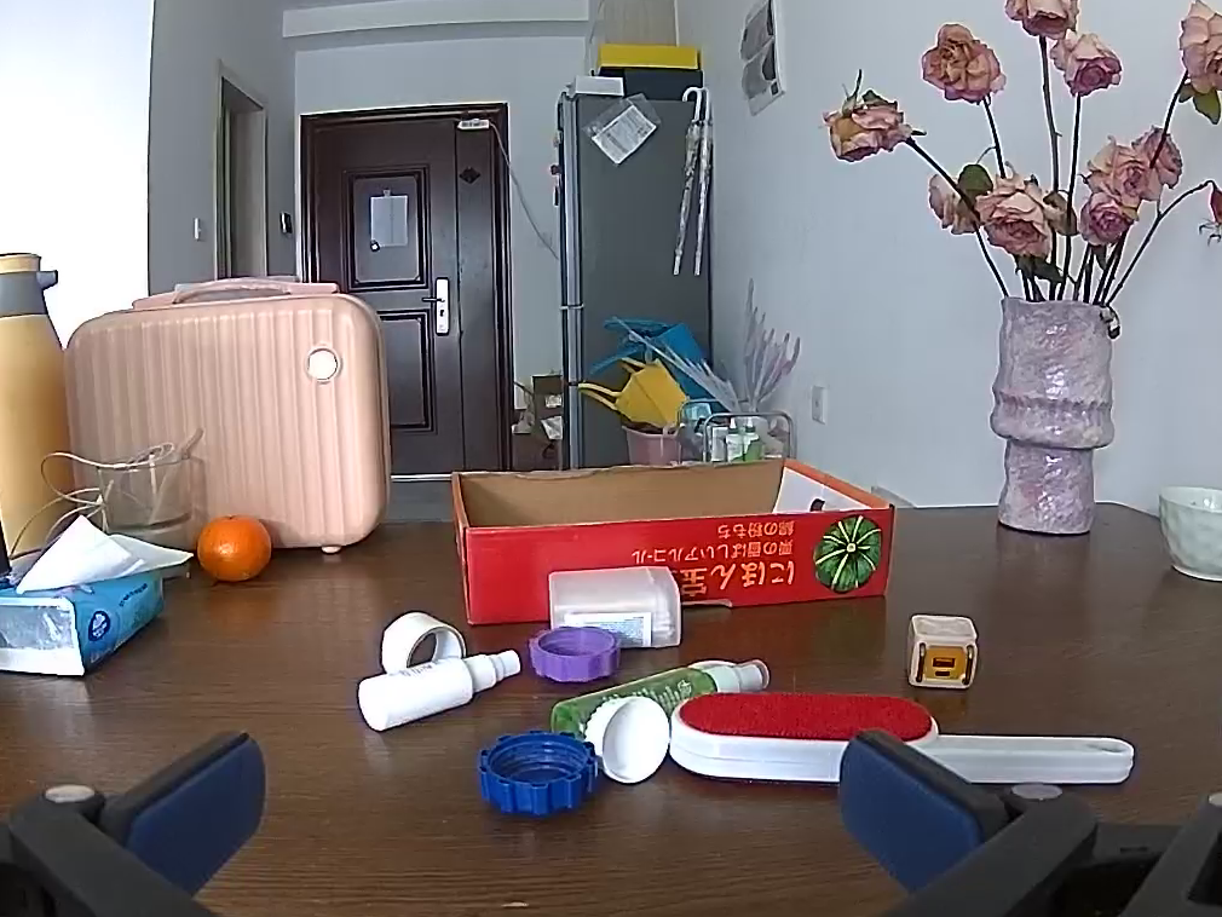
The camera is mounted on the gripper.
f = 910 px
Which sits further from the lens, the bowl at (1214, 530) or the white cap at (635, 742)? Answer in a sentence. Of the white cap at (635, 742) and the bowl at (1214, 530), the more remote from the camera is the bowl.
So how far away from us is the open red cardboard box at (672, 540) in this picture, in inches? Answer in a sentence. Along the camera's viewing axis, the open red cardboard box at (672, 540) is 24.8 inches out.
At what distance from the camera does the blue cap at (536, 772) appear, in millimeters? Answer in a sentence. Relative to the camera, the blue cap at (536, 772) sits at a depth of 406 millimeters.
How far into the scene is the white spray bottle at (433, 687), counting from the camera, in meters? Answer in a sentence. The white spray bottle at (433, 687) is at a depth of 0.481 meters.
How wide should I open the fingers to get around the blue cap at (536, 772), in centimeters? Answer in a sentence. The true width of the blue cap at (536, 772) is 5.3 centimeters.
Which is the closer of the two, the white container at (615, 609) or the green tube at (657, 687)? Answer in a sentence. In this photo, of the white container at (615, 609) and the green tube at (657, 687), the one closer to the camera is the green tube.
